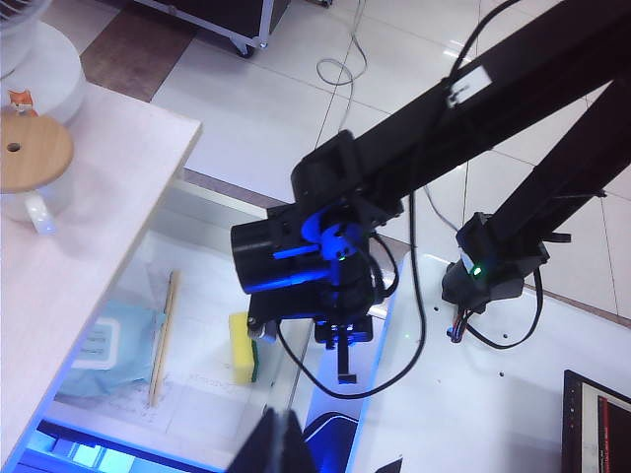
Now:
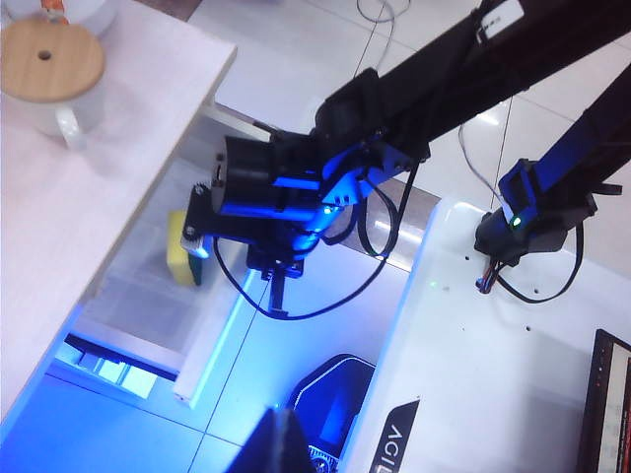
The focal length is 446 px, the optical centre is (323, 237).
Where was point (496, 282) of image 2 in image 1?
[466, 330]
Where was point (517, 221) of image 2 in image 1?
[477, 271]
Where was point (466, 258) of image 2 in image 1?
[435, 309]
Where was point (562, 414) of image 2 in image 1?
[543, 458]
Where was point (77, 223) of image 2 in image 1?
[48, 306]
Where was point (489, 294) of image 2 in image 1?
[460, 342]
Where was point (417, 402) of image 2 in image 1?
[400, 461]
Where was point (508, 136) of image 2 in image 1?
[469, 183]
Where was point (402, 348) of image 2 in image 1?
[381, 405]
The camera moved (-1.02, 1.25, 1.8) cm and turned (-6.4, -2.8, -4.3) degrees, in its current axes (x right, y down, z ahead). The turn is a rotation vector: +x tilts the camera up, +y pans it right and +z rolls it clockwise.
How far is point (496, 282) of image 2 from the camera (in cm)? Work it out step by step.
Match in image 1: (466, 330)
Lens distortion: small
With the camera's turn undone = (466, 330) rotated by (6.4, 2.8, 4.3) degrees = (482, 291)
Disparity in x = 482 − 496 = -14 px
Pixels from centre = 482 − 323 = 159 px
Depth = (focal length × move right − pixels from centre × move ahead) / disparity = (446 × (-1.02) − 159 × 1.8) / (-14) = (-454.92 − 286.2) / (-14) = -741.12 / (-14) = 52.9 cm
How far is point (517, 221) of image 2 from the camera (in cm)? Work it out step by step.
Match in image 1: (477, 271)
Lens distortion: small
With the camera's turn undone = (477, 271) rotated by (6.4, 2.8, 4.3) degrees = (500, 234)
Disparity in x = 500 − 517 = -17 px
Pixels from centre = 500 − 323 = 177 px
Depth = (focal length × move right − pixels from centre × move ahead) / disparity = (446 × (-1.02) − 177 × 1.8) / (-17) = (-454.92 − 318.6) / (-17) = -773.52 / (-17) = 45.5 cm
